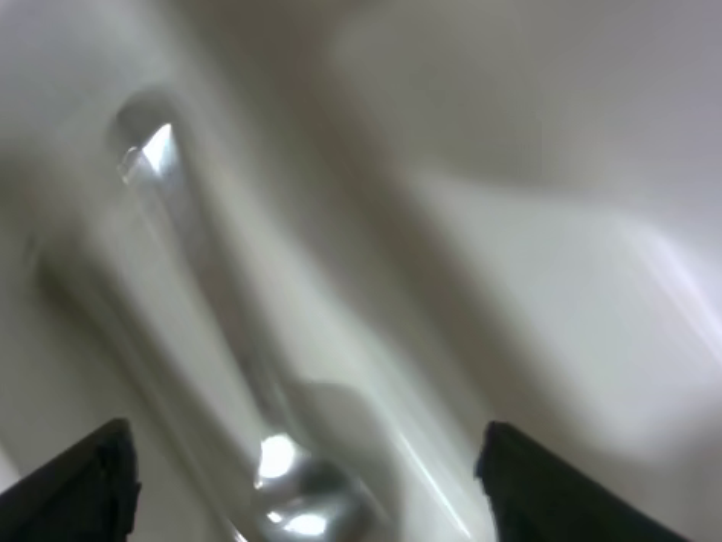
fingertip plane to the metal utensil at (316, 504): 1.9 inches.
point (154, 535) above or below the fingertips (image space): Below.
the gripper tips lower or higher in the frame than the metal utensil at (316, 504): Higher.
